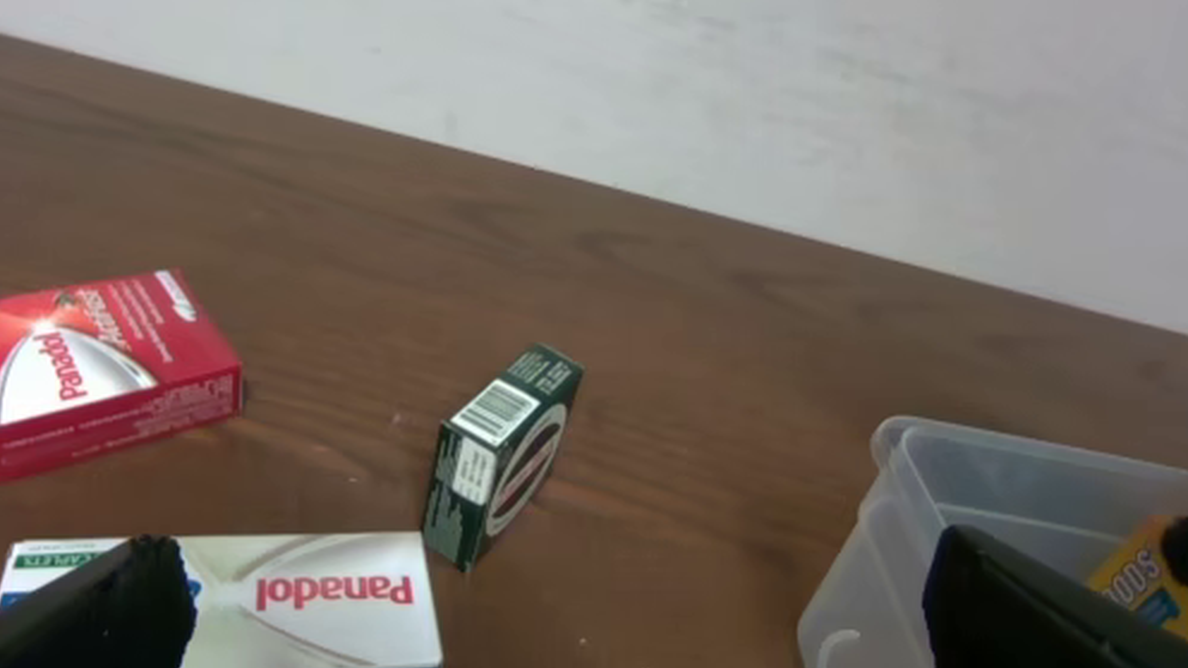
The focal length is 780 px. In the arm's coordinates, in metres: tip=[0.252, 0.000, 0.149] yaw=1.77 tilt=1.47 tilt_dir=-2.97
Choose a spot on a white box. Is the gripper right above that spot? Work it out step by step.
White box: at (312, 602)
Spot straight below the gripper: below the image
Error right in the image ≈ -0.034 m
Error up in the image ≈ 0.086 m
Image right, in the arm's axes = (cos(yaw), sin(yaw)) = (cos(1.77), sin(1.77)) = (-0.198, 0.980)
Image up, in the arm's axes = (-sin(yaw), cos(yaw)) = (-0.980, -0.198)
Move = error right * image right + error up * image up = -0.034 * (-0.198, 0.980) + 0.086 * (-0.980, -0.198) = (-0.078, -0.050) m
New position = tip + move = (0.252, 0.000) + (-0.078, -0.050) = (0.174, -0.050) m
Length of the move = sqrt((-0.078)^2 + (-0.050)^2) = 0.093 m
Lined up (within 0.02 m)? 0.093 >= 0.02, so no
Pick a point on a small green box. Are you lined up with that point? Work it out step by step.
Small green box: at (499, 439)
Spot straight below the gripper: below the image
Error right in the image ≈ 0.013 m
Error up in the image ≈ 0.131 m
Image right, in the arm's axes = (cos(yaw), sin(yaw)) = (cos(1.77), sin(1.77)) = (-0.198, 0.980)
Image up, in the arm's axes = (-sin(yaw), cos(yaw)) = (-0.980, -0.198)
Move = error right * image right + error up * image up = 0.013 * (-0.198, 0.980) + 0.131 * (-0.980, -0.198) = (-0.131, -0.013) m
New position = tip + move = (0.252, 0.000) + (-0.131, -0.013) = (0.121, -0.013) m
Length of the move = sqrt((-0.131)^2 + (-0.013)^2) = 0.132 m
Lined up (within 0.02 m)? 0.132 >= 0.02, so no
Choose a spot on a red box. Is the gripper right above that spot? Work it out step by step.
Red box: at (94, 362)
Spot straight below the gripper: below the image
Error right in the image ≈ -0.135 m
Error up in the image ≈ 0.168 m
Image right, in the arm's axes = (cos(yaw), sin(yaw)) = (cos(1.77), sin(1.77)) = (-0.198, 0.980)
Image up, in the arm's axes = (-sin(yaw), cos(yaw)) = (-0.980, -0.198)
Move = error right * image right + error up * image up = -0.135 * (-0.198, 0.980) + 0.168 * (-0.980, -0.198) = (-0.138, -0.166) m
New position = tip + move = (0.252, 0.000) + (-0.138, -0.166) = (0.114, -0.166) m
Length of the move = sqrt((-0.138)^2 + (-0.166)^2) = 0.216 m
Lined up (within 0.02 m)? 0.216 >= 0.02, so no
